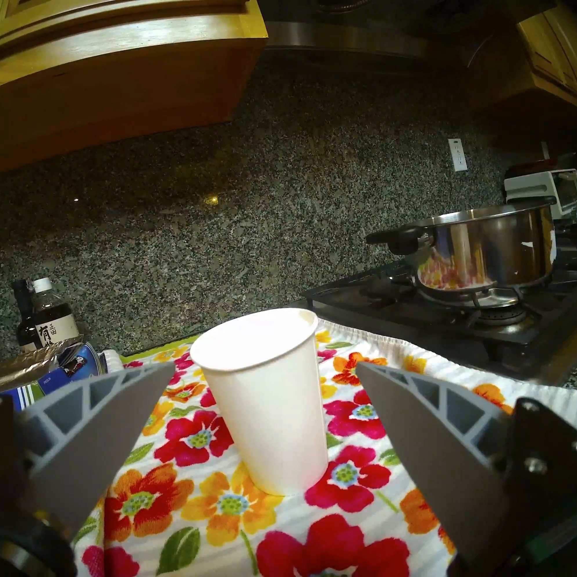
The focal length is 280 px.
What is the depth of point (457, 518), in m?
0.055
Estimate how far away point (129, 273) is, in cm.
59.2
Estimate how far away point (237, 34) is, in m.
0.355
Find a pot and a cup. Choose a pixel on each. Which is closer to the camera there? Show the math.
Pot: pixel (488, 246), depth ≈ 27.3 cm
Cup: pixel (267, 403), depth ≈ 15.0 cm
Compare the depths: 15.0 < 27.3
Closer to the camera: cup
